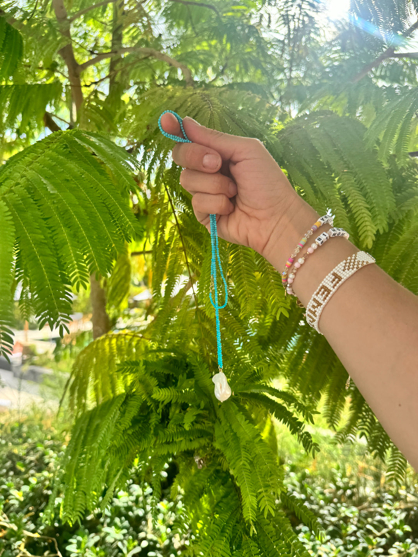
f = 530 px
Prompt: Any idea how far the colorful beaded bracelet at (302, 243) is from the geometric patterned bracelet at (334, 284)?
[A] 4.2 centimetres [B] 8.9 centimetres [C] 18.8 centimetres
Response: A

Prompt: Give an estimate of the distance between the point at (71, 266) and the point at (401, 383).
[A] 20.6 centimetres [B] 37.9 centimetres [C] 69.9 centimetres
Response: A

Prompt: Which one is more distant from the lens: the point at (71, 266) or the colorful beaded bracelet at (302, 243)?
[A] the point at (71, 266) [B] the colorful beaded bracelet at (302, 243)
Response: B

